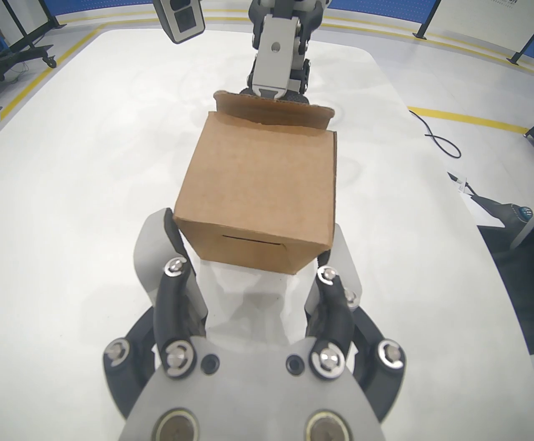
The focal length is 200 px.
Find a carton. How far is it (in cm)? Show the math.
Pixel: (258, 196)
Endpoints: (183, 181), (335, 207)
Size in the image = √((335 − 183)² + (207 − 181)²) = 154 px
Real size ≈ 8.1 cm
Distance = focal length × real size / size in the image = 200 × 8.1 / 154 = 10.5 cm
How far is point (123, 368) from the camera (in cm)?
6.4
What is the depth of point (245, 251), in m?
0.126
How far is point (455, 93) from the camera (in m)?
1.540
